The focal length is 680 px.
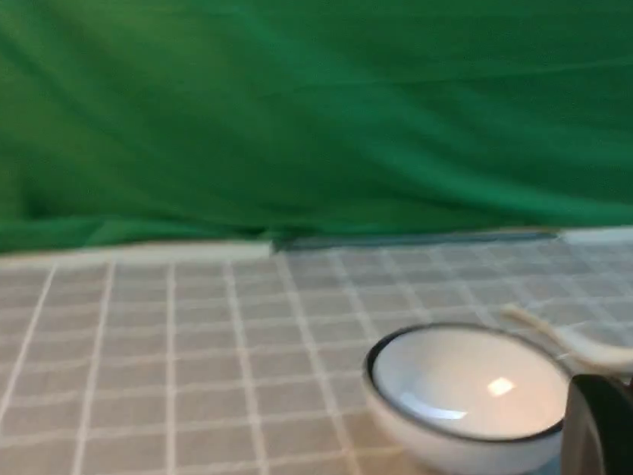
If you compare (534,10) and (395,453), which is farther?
(534,10)

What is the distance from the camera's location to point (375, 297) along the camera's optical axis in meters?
0.56

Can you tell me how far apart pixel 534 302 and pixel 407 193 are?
0.591ft

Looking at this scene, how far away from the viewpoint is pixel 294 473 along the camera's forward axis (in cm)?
36.8

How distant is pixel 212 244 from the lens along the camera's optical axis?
2.124 ft

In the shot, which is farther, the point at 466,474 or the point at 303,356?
the point at 303,356

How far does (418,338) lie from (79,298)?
283mm

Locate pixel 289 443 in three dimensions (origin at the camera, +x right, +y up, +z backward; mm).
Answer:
(-15, -118, -390)

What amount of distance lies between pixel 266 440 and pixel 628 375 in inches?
9.85

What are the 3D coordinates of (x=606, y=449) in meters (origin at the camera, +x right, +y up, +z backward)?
(0.039, -0.029, -0.091)

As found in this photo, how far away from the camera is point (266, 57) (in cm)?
60.5

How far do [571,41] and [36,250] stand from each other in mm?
530

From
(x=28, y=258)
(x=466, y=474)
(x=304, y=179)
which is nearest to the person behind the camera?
(x=466, y=474)

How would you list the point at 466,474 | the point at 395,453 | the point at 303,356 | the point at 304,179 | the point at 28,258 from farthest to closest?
the point at 304,179 > the point at 28,258 > the point at 303,356 > the point at 395,453 > the point at 466,474

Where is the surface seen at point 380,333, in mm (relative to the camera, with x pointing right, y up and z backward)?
(48, -71, -505)

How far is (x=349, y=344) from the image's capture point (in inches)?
19.33

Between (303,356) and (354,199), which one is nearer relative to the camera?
(303,356)

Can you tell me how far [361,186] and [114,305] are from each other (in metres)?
0.26

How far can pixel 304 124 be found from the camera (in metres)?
0.63

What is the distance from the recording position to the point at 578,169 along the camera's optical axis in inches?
27.53

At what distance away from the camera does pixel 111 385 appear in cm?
44.1

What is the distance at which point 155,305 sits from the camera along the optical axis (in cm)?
53.8

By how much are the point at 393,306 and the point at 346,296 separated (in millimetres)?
39
